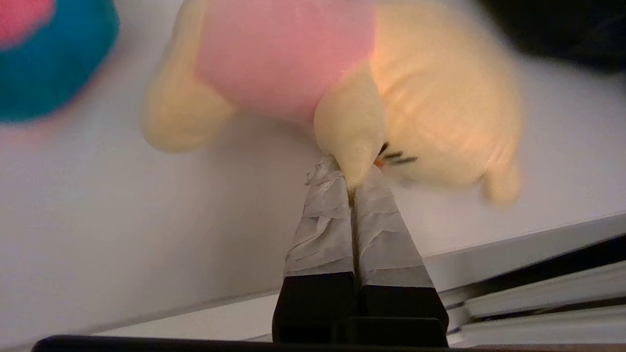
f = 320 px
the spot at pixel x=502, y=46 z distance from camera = 260 millimeters
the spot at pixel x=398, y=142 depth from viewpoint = 141 millimeters
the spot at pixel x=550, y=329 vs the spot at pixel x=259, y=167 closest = The spot at pixel x=259, y=167
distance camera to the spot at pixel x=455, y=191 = 185 millimeters
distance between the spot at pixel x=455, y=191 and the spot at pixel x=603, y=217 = 97 millimeters
